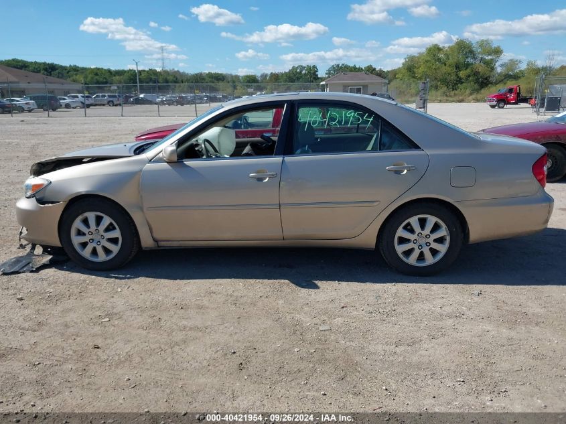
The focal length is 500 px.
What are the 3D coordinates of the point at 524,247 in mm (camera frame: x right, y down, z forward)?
(2644, 389, 5508)

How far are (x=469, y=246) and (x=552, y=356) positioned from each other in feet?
7.79

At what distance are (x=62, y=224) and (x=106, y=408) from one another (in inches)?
97.9

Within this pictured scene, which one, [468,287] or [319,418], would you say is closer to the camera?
[319,418]

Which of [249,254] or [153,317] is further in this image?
[249,254]

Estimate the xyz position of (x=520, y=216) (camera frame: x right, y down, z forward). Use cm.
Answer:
(217, 4, 459)

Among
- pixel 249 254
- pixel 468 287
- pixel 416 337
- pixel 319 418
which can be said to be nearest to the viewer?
pixel 319 418

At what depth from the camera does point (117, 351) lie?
3490mm

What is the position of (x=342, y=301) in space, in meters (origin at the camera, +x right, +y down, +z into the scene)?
(0.50, 0.75, 4.21)

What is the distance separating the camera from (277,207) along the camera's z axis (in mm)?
4566

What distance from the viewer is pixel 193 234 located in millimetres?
4750

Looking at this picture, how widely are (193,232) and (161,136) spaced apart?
3.93 m

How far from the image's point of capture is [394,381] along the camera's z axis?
3090 millimetres

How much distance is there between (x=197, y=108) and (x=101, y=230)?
33648 mm

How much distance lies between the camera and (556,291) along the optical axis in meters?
4.36

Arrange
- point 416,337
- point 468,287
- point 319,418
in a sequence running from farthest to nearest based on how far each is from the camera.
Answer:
point 468,287 > point 416,337 > point 319,418

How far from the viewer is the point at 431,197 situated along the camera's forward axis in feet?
14.8

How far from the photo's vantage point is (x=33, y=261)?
5.17m

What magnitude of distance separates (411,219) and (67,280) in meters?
3.26

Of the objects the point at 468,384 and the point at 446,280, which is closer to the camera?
the point at 468,384

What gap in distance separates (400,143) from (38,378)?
3.43 meters

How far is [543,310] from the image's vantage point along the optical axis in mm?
3988

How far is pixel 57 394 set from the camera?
3014mm
